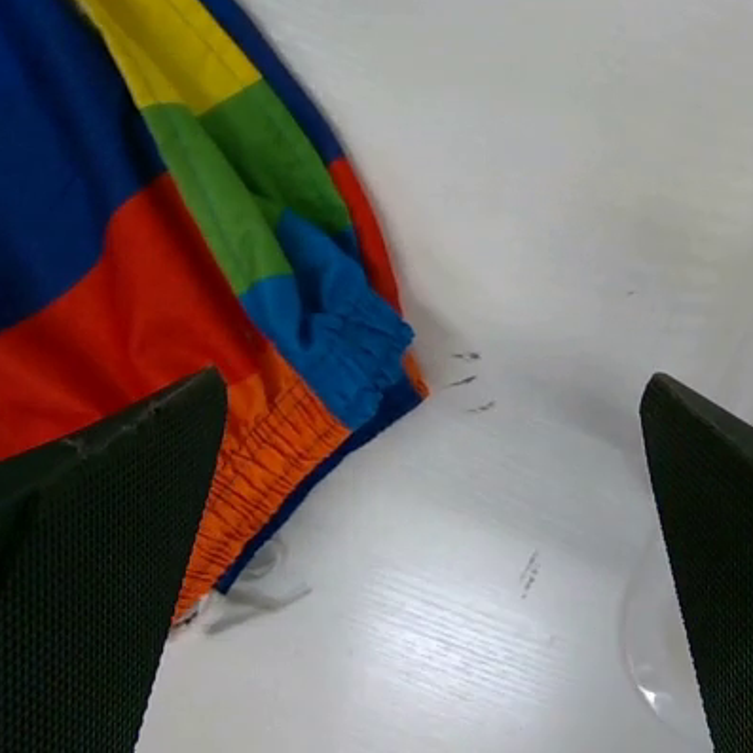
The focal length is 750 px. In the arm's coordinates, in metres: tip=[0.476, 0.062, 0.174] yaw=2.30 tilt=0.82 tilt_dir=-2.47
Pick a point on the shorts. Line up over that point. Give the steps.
Shorts: pixel (27, 222)
Where the gripper would land: (426, 318)
Error right in the picture ≈ -0.139 m
Error up in the picture ≈ 0.036 m
Picture right, in the arm's axes = (cos(yaw), sin(yaw)) = (cos(2.30), sin(2.30)) = (-0.666, 0.746)
Picture up, in the arm's axes = (-sin(yaw), cos(yaw)) = (-0.746, -0.666)
Move = error right * picture right + error up * picture up = -0.139 * (-0.666, 0.746) + 0.036 * (-0.746, -0.666) = (0.066, -0.128) m
Target = tip + move = (0.476, 0.062) + (0.066, -0.128) = (0.542, -0.066) m
Length of the move = sqrt(0.066^2 + (-0.128)^2) = 0.144 m
Lined up before the move (within 0.02 m)? 0.144 >= 0.02, so no
